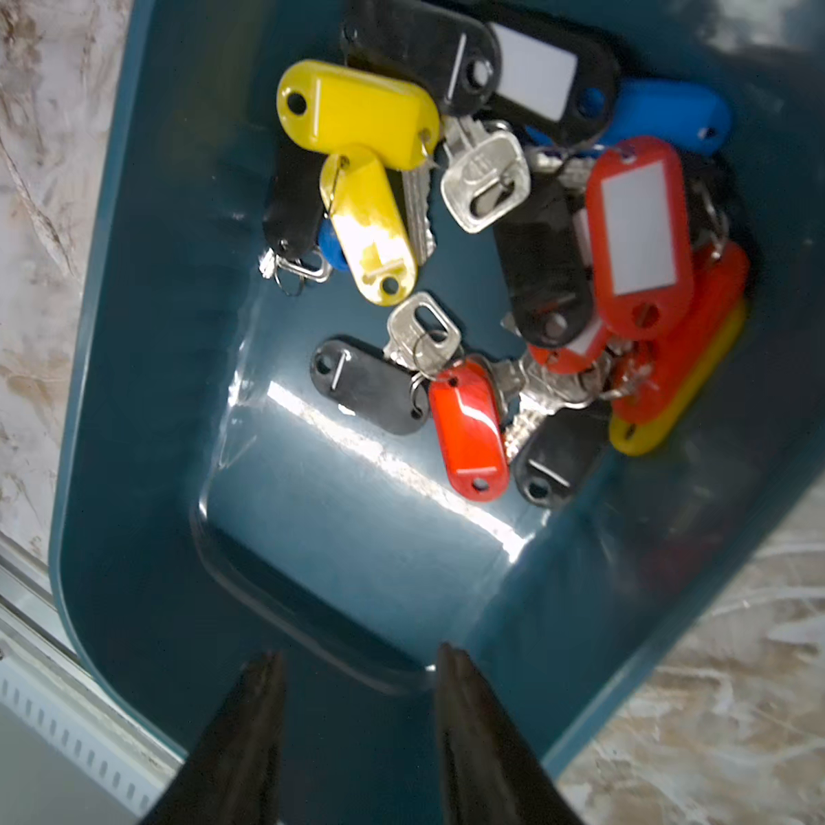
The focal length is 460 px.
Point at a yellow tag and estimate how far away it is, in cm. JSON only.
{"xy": [341, 107], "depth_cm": 13.6}
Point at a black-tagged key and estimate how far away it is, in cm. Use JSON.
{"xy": [355, 379], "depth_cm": 17.4}
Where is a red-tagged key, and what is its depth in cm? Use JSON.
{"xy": [634, 187], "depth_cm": 11.8}
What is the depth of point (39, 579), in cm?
27.7
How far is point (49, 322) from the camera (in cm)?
22.2
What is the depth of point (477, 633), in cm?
18.3
